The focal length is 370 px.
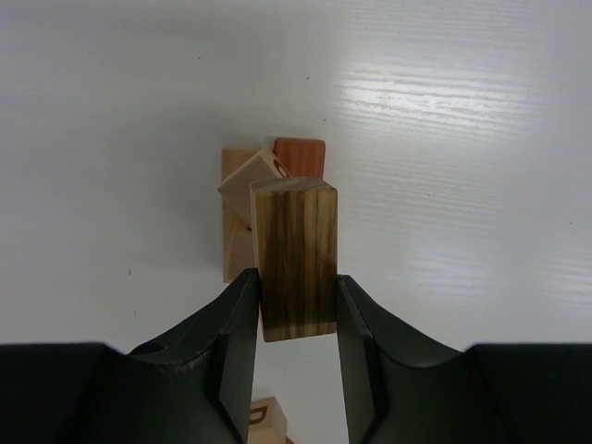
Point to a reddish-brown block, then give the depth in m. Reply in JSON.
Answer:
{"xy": [300, 154], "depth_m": 0.209}

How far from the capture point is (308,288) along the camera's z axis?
0.134 metres

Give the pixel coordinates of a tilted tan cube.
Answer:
[260, 173]

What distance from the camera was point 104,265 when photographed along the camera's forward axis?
0.837 feet

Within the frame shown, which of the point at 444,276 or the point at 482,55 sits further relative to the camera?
the point at 444,276

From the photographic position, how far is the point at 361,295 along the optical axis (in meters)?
0.112

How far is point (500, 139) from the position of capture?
0.216 meters

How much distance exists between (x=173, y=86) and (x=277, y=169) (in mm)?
82

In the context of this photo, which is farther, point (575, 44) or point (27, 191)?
point (27, 191)

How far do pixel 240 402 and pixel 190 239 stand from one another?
6.39 inches

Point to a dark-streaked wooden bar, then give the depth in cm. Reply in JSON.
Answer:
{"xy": [296, 242], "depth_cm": 12.8}

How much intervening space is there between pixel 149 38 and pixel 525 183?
24.0 centimetres

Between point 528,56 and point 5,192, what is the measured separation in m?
0.331

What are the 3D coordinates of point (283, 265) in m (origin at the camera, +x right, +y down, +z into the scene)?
(-0.007, 0.014, 0.130)

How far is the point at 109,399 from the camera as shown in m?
0.039

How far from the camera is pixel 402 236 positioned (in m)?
0.241

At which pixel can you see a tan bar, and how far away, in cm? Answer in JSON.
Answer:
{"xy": [236, 236], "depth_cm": 22.8}

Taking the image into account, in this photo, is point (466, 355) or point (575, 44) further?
point (575, 44)

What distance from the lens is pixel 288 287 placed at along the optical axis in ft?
0.437

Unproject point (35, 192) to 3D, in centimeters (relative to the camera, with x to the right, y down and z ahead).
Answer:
(-17.5, -2.2, 23.6)

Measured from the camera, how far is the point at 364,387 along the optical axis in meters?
0.079
